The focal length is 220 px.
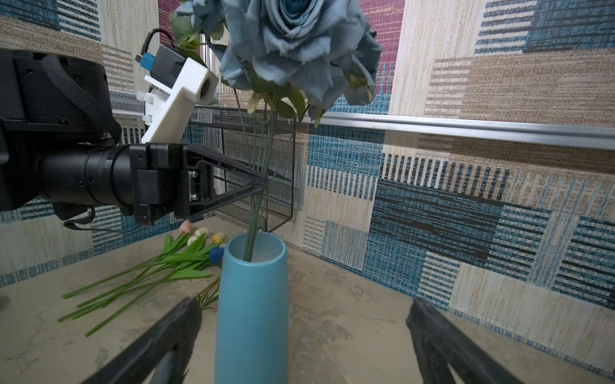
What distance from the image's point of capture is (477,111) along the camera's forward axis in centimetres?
43.2

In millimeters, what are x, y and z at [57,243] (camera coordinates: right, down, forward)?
(-630, 129, 551)

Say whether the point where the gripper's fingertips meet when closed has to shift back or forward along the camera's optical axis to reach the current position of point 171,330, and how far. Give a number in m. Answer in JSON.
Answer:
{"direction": "back", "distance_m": 0.019}

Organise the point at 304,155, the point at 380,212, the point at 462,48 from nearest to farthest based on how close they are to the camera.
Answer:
the point at 462,48
the point at 380,212
the point at 304,155

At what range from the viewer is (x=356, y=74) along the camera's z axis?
17.8 centimetres

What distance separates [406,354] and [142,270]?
59.9cm

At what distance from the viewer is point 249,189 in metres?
0.222

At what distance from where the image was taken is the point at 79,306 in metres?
0.411

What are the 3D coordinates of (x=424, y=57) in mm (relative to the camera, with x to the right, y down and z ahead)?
(254, -261, 457)

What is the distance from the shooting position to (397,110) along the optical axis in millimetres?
506

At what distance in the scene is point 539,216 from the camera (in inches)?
16.31

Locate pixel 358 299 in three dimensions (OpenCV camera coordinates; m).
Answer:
(0.124, 0.238, 0.498)

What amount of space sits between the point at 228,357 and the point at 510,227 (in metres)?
0.552

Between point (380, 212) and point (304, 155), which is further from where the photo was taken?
point (304, 155)

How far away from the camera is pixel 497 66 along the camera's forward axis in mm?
403

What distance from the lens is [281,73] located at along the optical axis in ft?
0.513

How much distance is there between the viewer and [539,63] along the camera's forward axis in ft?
1.231

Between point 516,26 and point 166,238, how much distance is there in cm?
93.3

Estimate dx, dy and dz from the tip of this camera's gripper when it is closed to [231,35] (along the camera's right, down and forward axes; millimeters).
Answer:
(-50, -152, 57)

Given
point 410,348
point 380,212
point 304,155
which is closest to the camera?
point 410,348

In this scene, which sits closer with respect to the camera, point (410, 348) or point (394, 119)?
point (410, 348)

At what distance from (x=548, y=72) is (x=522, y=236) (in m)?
0.283

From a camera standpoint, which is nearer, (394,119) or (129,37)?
(394,119)

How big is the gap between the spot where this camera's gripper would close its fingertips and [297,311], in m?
0.402

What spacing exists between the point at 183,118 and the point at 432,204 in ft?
1.708

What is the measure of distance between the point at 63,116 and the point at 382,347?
51.6 centimetres

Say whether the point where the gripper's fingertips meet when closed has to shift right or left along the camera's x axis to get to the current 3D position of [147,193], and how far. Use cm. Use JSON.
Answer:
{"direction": "left", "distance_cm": 12.6}
